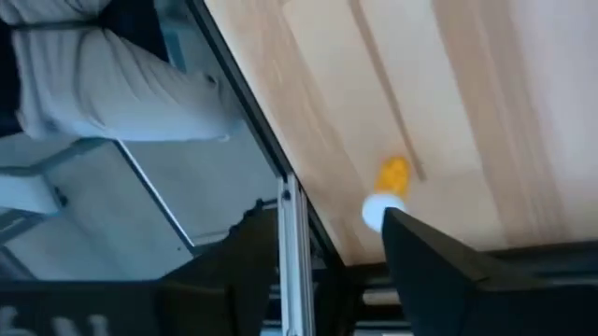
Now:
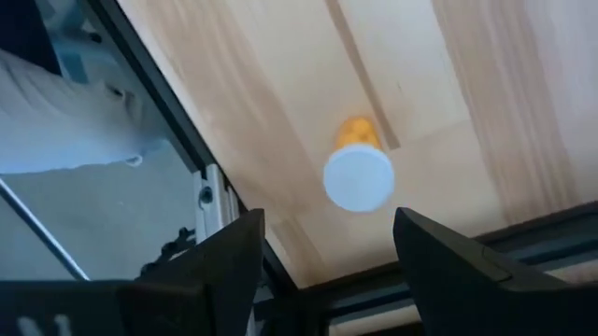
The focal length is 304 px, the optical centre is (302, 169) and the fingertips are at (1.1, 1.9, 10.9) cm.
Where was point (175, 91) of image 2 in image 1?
[263, 110]
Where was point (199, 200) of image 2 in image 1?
[281, 197]
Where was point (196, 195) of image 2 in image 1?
[279, 194]
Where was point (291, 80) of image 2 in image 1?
[350, 125]
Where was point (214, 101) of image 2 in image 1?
[297, 134]
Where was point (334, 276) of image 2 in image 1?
[372, 261]
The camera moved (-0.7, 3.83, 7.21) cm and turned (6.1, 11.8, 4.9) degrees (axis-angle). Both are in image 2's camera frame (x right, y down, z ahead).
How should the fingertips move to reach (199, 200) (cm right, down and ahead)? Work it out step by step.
Match in image 1: (281, 197)
Lens distortion: small
With the camera's turn undone = (281, 197) rotated by (-6.1, -11.8, -4.9) degrees = (219, 236)
Shift in y = 236 − 200 = 36 px
Pixels from centre = 236 − 169 = 67 px
Depth = (focal length × move down − pixels from centre × move ahead) ÷ shift = (304 × 3.83 − 67 × 7.21) ÷ 36 = (1164.32 − 483.07) ÷ 36 = 681.25 ÷ 36 = 18.9 cm
Right of the camera = (x − centre x) × depth ÷ focal length = (199 − 302) × 18.9 ÷ 304 = -6.4 cm
Down from the camera = (y − centre y) × depth ÷ focal length = (200 − 169) × 18.9 ÷ 304 = 1.9 cm
Offset = (right, down, depth) − fingertips = (-6.4, 1.9, 18.9) − (1.1, 1.9, 10.9) = (-7.5, 0.0, 8.0) cm
Is that point where the fingertips would close? no
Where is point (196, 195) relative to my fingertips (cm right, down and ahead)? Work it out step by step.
Match in image 1: (279, 194)
Lens distortion: small
With the camera's turn undone = (279, 194) rotated by (-6.1, -11.8, -4.9) degrees = (217, 233)
Shift in y = 233 − 195 = 38 px
Pixels from centre = 233 − 169 = 64 px
Depth = (focal length × move down − pixels from centre × move ahead) ÷ shift = (304 × 3.83 − 64 × 7.21) ÷ 38 = (1164.32 − 461.44) ÷ 38 = 702.88 ÷ 38 = 18.5 cm
Right of the camera = (x − centre x) × depth ÷ focal length = (196 − 302) × 18.5 ÷ 304 = -6.5 cm
Down from the camera = (y − centre y) × depth ÷ focal length = (195 − 169) × 18.5 ÷ 304 = 1.6 cm
Offset = (right, down, depth) − fingertips = (-6.5, 1.6, 18.5) − (1.1, 1.9, 10.9) = (-7.6, -0.3, 7.6) cm
Is that point where the fingertips would close? no
